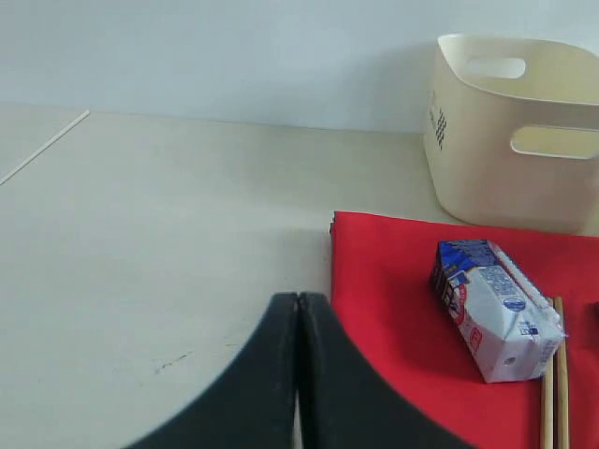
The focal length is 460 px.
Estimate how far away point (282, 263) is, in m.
0.426
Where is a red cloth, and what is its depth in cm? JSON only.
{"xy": [386, 304], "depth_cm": 37.0}
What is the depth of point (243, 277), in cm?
40.8
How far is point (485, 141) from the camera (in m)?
0.430
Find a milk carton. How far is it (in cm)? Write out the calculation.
Location: (508, 325)
Endpoints: (462, 240), (537, 376)
Apparent size = √((537 - 462)² + (376 - 240)²) = 155 px
Real size ≈ 10.9 cm
Distance from the camera = focal length × real size / apparent size = 460 × 10.9 / 155 = 32.3 cm
